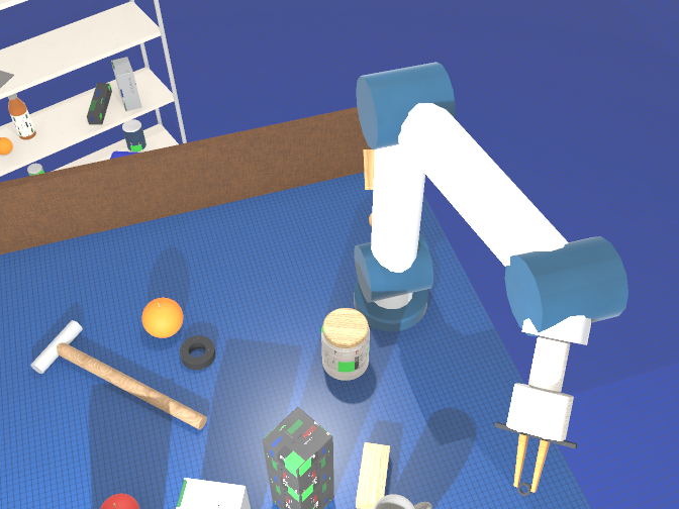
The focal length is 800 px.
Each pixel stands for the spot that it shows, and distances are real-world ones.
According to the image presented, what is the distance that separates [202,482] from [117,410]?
32.1 centimetres

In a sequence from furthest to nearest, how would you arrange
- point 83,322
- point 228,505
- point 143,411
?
point 83,322, point 143,411, point 228,505

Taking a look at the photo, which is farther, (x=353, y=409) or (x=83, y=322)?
(x=83, y=322)

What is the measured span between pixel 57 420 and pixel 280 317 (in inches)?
17.34

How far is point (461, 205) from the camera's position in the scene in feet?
3.623

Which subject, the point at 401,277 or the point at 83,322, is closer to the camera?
the point at 401,277

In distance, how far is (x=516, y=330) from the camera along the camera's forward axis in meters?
2.646

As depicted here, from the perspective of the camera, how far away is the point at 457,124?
114.0 centimetres

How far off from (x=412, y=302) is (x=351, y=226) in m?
0.254

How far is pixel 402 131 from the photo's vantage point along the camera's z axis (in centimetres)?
115.5

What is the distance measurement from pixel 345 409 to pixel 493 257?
1.546 metres

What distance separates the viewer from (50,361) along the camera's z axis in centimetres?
146.7

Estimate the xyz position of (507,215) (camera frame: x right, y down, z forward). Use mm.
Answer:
(222, -51, 1061)

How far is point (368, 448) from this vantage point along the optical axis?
133.9cm

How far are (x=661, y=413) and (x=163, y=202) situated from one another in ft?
5.456

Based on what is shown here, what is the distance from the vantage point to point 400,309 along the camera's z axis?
1.517 meters

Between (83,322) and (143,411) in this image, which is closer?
(143,411)

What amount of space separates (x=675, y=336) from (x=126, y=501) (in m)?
1.985

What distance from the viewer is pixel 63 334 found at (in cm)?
149.3

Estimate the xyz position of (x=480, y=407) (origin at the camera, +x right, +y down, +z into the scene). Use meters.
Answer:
(0.250, 0.271, 1.423)

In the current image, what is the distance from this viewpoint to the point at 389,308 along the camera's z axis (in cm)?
151.6

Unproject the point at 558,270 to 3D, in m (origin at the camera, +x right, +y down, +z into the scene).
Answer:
(0.273, 0.020, 1.003)

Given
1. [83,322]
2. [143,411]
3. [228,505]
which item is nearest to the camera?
[228,505]
